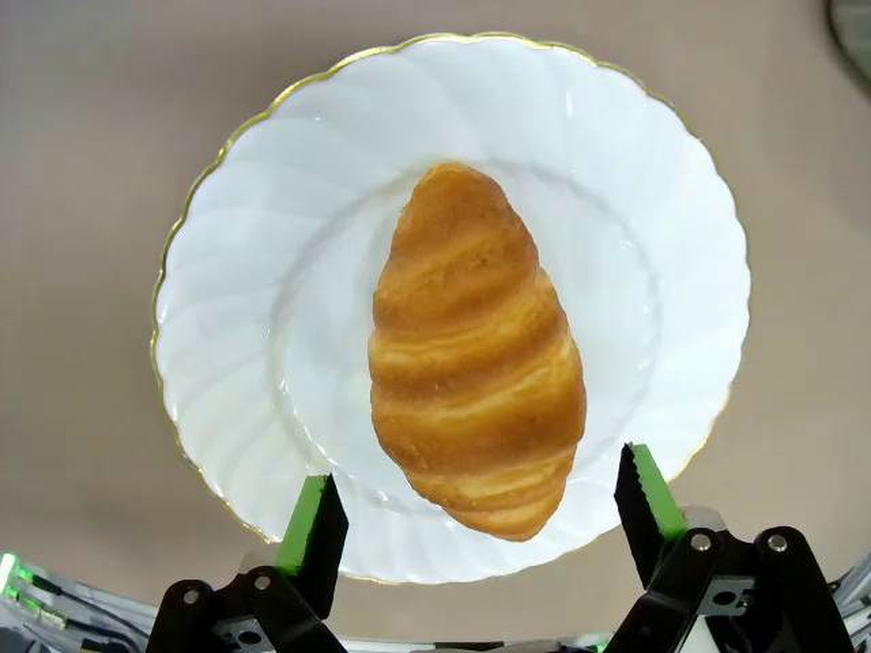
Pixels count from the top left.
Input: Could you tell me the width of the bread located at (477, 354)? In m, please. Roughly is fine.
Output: 0.06
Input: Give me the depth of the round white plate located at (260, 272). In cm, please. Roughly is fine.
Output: 15
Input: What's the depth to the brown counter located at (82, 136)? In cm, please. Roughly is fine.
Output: 12
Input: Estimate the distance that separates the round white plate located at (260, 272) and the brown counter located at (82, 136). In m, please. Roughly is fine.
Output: 0.08
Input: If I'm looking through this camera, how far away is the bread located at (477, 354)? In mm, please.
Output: 134
